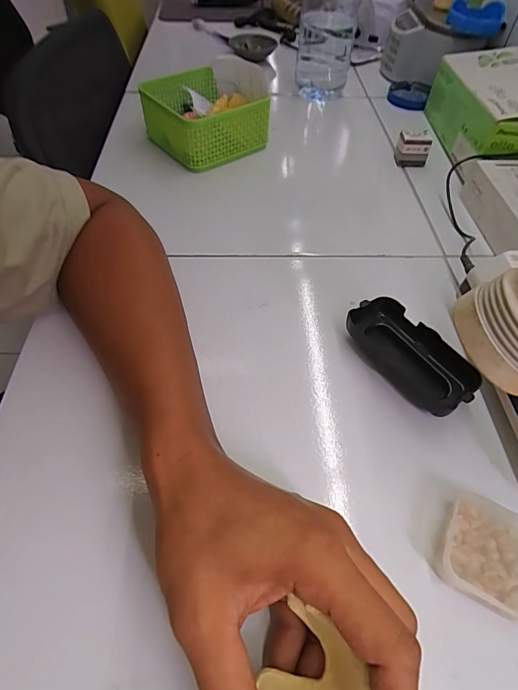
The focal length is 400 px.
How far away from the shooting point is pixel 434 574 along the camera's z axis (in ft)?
0.80

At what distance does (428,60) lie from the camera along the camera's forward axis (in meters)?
0.67

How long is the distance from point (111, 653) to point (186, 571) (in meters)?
0.09

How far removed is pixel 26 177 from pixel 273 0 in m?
1.06

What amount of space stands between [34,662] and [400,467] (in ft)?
0.81

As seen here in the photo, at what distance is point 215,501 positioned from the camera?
0.20 meters

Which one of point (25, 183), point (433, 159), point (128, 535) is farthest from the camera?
point (433, 159)

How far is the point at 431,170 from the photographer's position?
570 millimetres

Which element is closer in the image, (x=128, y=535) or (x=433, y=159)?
(x=128, y=535)

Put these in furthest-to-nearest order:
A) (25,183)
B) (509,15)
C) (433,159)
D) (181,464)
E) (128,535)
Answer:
(509,15), (433,159), (25,183), (128,535), (181,464)

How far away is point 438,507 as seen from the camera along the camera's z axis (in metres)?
0.27

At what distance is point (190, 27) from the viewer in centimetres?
93.7

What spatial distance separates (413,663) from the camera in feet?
0.51

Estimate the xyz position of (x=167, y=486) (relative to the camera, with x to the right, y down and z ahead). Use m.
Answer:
(-0.047, 0.073, 0.208)

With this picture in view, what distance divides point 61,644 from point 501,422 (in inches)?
12.33

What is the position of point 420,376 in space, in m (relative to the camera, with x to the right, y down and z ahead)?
(0.135, 0.026, 0.334)

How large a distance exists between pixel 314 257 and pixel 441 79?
398mm

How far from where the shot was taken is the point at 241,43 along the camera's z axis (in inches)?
30.89

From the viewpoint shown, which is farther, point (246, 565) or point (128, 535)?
point (128, 535)

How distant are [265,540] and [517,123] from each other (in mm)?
522

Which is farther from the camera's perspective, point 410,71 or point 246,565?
point 410,71

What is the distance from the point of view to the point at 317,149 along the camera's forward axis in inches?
29.67

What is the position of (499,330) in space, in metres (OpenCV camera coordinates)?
(0.116, -0.007, 0.193)
